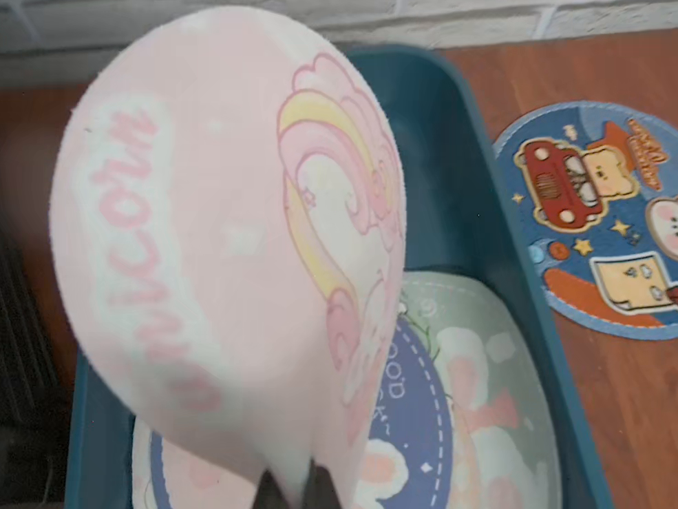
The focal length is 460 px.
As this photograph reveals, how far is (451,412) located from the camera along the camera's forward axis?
29.7 cm

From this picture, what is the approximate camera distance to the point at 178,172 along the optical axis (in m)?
0.11

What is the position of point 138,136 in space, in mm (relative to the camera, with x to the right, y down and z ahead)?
(-50, -28, 109)

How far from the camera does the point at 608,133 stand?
38.5 cm

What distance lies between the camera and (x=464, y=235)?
330mm

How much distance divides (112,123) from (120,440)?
0.704 ft

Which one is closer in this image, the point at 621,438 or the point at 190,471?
the point at 190,471

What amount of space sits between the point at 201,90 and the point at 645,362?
327mm

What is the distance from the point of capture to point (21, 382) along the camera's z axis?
24.3 centimetres

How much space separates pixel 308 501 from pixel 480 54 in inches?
16.29

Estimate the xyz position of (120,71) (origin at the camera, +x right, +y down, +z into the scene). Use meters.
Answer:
(-0.059, -0.046, 0.115)

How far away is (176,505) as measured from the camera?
10.51 inches

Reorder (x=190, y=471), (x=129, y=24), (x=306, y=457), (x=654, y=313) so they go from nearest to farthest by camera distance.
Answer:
(x=306, y=457) → (x=190, y=471) → (x=654, y=313) → (x=129, y=24)

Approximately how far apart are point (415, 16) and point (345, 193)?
0.33 meters

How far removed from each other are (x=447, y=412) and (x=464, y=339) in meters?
0.04

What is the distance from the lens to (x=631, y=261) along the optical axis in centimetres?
34.6

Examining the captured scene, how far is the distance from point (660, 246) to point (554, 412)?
17.3 centimetres

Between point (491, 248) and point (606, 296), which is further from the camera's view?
point (606, 296)

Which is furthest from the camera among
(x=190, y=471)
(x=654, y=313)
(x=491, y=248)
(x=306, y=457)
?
(x=654, y=313)

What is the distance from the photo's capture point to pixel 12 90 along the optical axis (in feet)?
1.30

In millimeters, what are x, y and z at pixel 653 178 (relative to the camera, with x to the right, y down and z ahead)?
(237, -56, 371)

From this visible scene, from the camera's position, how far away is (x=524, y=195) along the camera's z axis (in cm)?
36.4

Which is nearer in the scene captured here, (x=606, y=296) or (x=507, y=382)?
(x=507, y=382)
